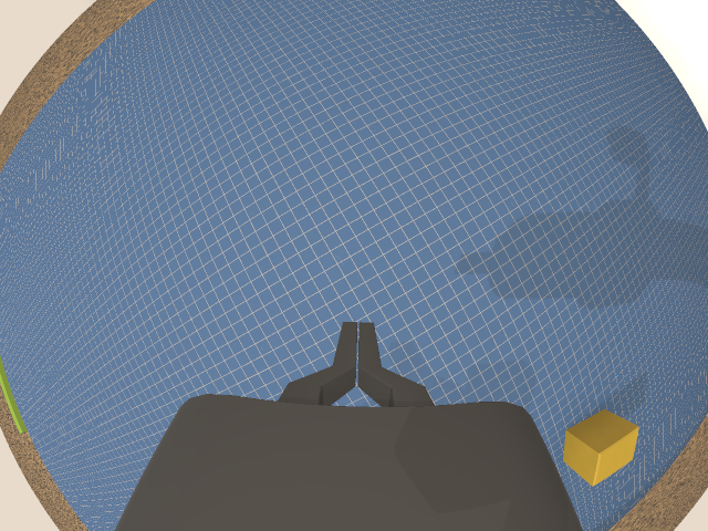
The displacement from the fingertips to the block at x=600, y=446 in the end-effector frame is 7.4 in right, 4.0 in down and 1.2 in back.
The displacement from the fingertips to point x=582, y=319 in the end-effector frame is 7.3 in right, 1.3 in down and 2.0 in forward.
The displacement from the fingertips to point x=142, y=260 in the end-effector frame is 7.3 in left, 0.2 in up and 2.9 in forward.
